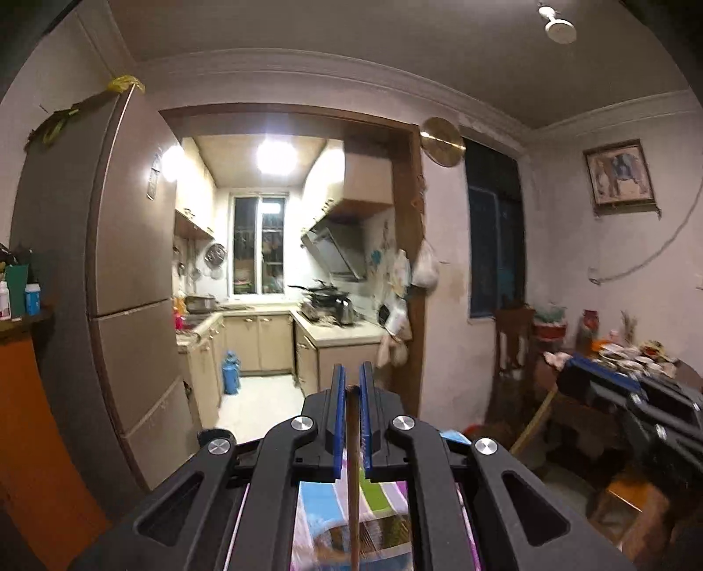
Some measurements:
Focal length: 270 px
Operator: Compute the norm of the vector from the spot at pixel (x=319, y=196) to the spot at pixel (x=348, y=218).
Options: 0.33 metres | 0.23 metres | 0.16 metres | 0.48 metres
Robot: 0.33 metres
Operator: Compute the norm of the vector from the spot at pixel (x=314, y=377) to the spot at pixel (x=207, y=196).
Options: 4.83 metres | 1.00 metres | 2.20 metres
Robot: 2.20 metres
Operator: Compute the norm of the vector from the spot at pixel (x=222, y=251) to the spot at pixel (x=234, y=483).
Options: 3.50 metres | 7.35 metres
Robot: 3.50 metres
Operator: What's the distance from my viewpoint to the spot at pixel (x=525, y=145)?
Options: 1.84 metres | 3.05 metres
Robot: 1.84 metres
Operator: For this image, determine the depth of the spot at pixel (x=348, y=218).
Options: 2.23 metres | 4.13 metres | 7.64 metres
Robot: 2.23 metres
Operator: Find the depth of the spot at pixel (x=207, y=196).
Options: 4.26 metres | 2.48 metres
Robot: 2.48 metres
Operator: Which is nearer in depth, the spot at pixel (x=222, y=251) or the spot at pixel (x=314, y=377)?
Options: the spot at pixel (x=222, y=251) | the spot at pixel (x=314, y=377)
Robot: the spot at pixel (x=314, y=377)
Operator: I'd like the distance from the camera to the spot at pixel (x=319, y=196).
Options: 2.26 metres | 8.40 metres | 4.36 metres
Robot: 2.26 metres
